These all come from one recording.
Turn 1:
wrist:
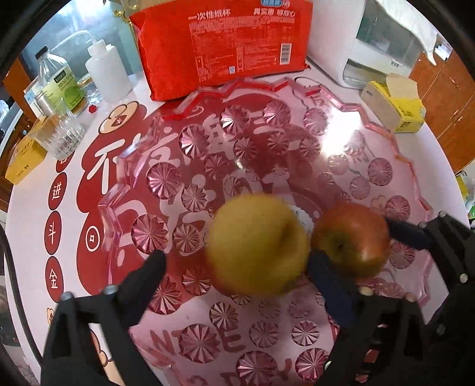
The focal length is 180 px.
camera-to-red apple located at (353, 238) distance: 101 millimetres
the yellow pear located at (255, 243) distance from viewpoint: 90 millimetres
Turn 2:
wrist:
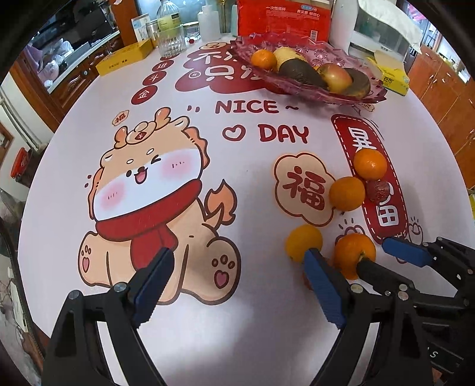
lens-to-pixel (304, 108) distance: 243 millimetres
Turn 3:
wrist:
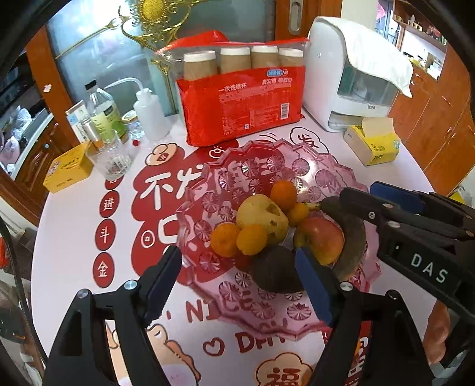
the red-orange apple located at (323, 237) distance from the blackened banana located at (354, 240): 46 millimetres
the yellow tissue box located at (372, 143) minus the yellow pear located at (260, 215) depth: 96 millimetres
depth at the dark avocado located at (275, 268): 183 millimetres
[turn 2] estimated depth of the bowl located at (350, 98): 156 millimetres
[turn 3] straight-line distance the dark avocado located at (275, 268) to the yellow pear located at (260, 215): 65 millimetres
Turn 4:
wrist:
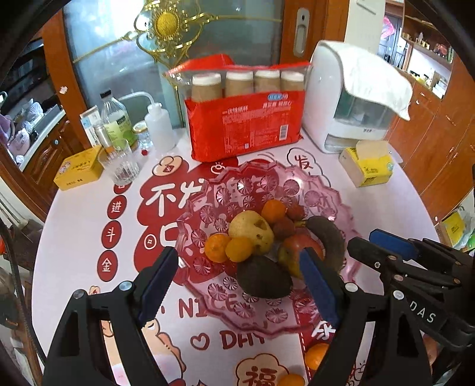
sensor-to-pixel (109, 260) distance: 274 millimetres
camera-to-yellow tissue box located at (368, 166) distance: 348 millimetres
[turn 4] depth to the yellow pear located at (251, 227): 252 millimetres
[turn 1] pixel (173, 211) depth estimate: 138 millimetres
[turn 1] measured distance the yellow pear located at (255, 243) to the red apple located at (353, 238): 68 millimetres
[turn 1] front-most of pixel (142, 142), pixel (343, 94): pixel (142, 142)
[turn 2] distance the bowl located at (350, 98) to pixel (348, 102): 15 millimetres
